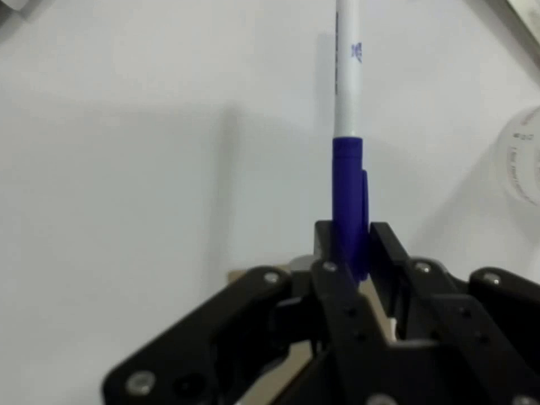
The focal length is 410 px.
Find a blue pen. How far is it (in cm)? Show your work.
Position in the image: (349, 173)
Opposite edges: (333, 141), (362, 140)
Apparent size = √((362 − 333)² + (141 − 140)²) = 29 px
Actual size ≈ 1.1 cm
Depth = focal length × actual size / apparent size = 410 × 1.1 / 29 = 15.6 cm
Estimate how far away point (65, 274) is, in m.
0.235
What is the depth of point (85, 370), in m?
0.246
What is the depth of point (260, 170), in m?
0.248
